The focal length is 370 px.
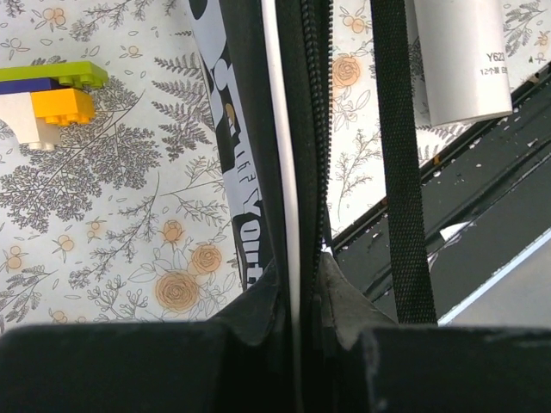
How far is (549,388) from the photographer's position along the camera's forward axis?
2.7cm

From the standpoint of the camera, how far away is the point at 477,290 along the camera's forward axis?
351 mm

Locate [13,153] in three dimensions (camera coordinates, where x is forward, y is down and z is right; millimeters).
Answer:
(341, -45, -224)

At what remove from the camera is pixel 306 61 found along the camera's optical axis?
92 millimetres

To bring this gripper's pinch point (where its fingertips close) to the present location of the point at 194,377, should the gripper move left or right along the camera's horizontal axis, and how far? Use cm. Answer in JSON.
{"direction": "left", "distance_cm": 2.0}

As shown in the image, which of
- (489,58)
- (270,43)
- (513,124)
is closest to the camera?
(270,43)

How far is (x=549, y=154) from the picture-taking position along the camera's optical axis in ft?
1.12

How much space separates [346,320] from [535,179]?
36.5 cm

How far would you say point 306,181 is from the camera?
95 mm

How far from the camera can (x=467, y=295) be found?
1.151 feet

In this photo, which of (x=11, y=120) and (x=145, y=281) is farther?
(x=145, y=281)

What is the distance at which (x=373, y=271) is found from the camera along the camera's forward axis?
350 millimetres

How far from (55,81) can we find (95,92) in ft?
0.11

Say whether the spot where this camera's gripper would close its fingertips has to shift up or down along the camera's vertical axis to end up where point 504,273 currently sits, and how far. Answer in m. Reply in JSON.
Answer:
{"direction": "down", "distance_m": 0.047}

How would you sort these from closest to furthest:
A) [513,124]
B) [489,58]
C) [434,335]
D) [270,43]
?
[434,335], [270,43], [489,58], [513,124]

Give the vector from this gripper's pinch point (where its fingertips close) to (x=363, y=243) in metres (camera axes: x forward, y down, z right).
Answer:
(0.200, 0.015, 0.072)

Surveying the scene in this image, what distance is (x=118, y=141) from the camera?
34.0 centimetres

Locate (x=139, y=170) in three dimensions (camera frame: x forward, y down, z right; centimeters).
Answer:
(34.2, -3.2, -12.0)

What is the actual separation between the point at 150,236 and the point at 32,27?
20.0cm

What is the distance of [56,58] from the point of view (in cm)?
33.4

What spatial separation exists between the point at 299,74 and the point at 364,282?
292 mm

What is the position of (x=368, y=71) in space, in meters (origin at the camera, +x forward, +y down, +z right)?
(0.335, -0.124, 0.086)

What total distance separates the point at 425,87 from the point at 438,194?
10.3cm

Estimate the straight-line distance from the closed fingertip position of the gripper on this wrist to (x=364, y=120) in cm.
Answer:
22.7

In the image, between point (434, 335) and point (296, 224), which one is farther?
point (296, 224)

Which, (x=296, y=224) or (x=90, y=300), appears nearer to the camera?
(x=296, y=224)

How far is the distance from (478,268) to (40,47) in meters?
0.45
